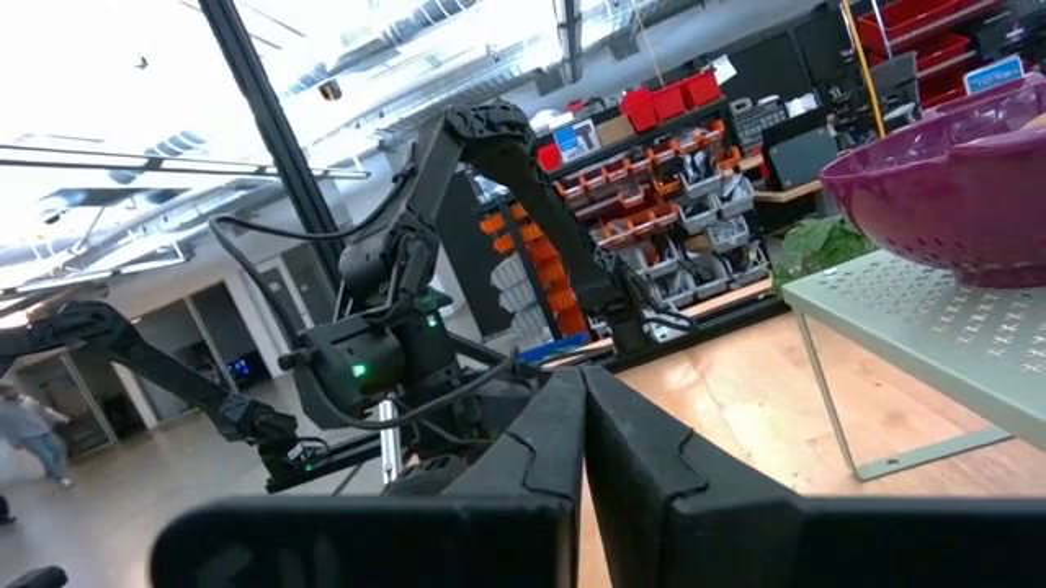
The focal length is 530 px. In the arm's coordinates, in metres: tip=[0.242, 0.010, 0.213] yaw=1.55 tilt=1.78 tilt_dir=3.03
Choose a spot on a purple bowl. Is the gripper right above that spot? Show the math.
Purple bowl: at (938, 188)
Going straight down, the gripper lands: below the picture
Gap right in the picture ≈ 0.156 m
Gap up in the picture ≈ 0.099 m
Picture right, in the arm's axes = (cos(yaw), sin(yaw)) = (cos(1.55), sin(1.55)) = (0.021, 1.000)
Picture up, in the arm's axes = (-sin(yaw), cos(yaw)) = (-1.000, 0.021)
Move = gap right × picture right + gap up × picture up = 0.156 × (0.021, 1.000) + 0.099 × (-1.000, 0.021) = (-0.096, 0.158) m
Goal = tip + move = (0.242, 0.010) + (-0.096, 0.158) = (0.146, 0.168) m
Length of the move = √((-0.096)² + 0.158²) = 0.185 m
Lined up (within 0.02 m)? 0.185 ≥ 0.02, so no
